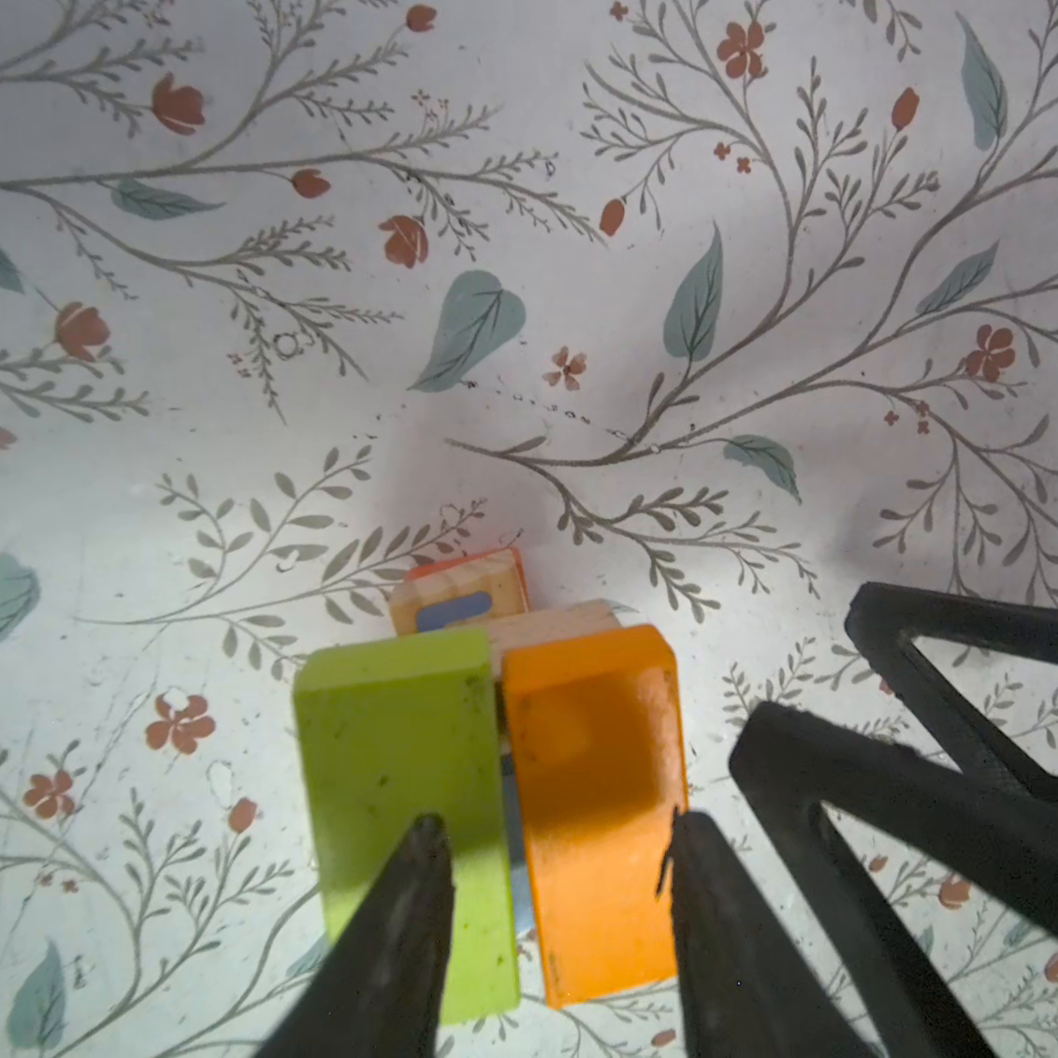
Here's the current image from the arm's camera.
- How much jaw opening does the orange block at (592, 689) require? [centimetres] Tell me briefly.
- The real-world width of the orange block at (592, 689) is close to 2.7 centimeters.
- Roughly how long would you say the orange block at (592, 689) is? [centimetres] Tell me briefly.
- From one end to the other, the orange block at (592, 689) is roughly 5.9 centimeters.
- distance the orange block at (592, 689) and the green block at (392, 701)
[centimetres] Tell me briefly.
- The distance from the orange block at (592, 689) to the green block at (392, 701) is 3.1 centimeters.
